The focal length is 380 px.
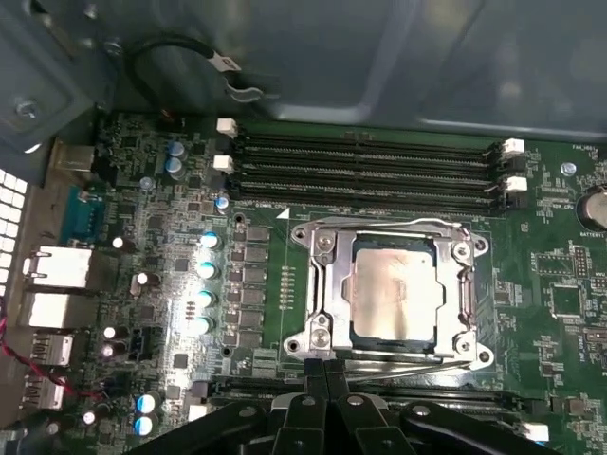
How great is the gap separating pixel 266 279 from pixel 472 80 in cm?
13.3

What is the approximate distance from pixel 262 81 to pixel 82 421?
18.1cm

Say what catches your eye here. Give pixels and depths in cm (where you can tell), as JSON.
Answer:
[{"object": "cpu cover", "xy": [332, 285], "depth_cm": 18.4}, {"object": "thin wire lever", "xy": [384, 225]}]

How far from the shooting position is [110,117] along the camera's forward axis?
20.4 cm

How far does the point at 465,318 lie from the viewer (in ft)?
0.600

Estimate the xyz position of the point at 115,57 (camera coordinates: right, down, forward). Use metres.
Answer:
(-0.079, -0.074, 0.159)

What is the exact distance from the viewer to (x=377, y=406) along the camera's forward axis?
110mm

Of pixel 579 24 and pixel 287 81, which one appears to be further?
pixel 287 81

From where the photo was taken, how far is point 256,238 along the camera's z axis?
188 millimetres

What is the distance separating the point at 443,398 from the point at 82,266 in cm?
17.4

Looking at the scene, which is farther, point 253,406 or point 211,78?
point 211,78

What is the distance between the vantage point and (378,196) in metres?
0.198

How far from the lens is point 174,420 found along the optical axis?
0.174 m

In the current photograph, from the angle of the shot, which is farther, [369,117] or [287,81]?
[369,117]

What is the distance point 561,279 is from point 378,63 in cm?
14.5

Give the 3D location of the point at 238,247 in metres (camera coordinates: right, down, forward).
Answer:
(-0.032, 0.008, 0.191)

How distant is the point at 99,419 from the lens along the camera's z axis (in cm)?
16.7

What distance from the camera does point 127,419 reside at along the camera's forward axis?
17.3 centimetres
